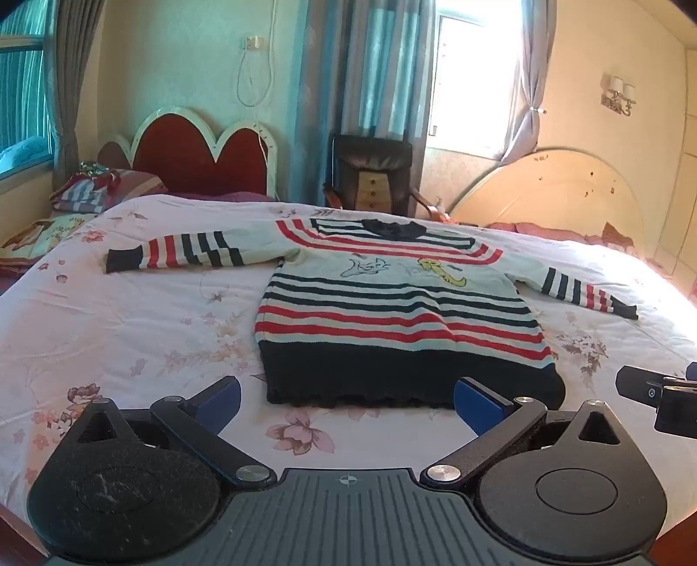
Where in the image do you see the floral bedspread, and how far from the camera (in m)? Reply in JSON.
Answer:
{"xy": [131, 327], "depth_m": 0.370}

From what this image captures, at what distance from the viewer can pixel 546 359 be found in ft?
1.291

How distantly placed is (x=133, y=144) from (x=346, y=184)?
4.821ft

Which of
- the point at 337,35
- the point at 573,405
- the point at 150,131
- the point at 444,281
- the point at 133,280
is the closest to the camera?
the point at 573,405

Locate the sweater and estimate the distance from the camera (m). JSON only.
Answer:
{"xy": [392, 314], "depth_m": 0.472}

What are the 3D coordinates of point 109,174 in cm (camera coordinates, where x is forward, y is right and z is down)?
(131.3, -128.6, -69.2)

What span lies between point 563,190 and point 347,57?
1636 millimetres

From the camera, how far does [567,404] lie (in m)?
0.335

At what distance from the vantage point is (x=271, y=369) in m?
0.358

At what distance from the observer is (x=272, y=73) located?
1.537 metres

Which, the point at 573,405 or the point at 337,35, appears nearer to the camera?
the point at 573,405

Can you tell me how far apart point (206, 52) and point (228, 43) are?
0.502ft

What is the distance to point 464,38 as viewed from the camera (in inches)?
55.09

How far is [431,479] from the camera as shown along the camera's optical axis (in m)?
0.065

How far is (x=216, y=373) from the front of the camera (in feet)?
1.141

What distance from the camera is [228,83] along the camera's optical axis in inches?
60.93

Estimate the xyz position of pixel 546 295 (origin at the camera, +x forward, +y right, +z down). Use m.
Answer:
(0.577, 0.401, -0.015)

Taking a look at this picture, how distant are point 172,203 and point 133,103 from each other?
1.642 m

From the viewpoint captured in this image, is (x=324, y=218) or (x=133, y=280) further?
(x=324, y=218)
